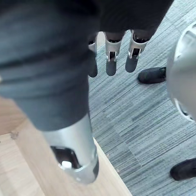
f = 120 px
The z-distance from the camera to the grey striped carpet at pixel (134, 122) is 56.6 centimeters.
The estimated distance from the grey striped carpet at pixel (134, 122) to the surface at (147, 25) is 53.5 centimeters.
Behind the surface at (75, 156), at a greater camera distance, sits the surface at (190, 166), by 42.1 centimeters.
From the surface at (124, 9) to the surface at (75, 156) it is 7.2 centimeters.
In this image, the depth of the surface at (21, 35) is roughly 3.4 centimeters.
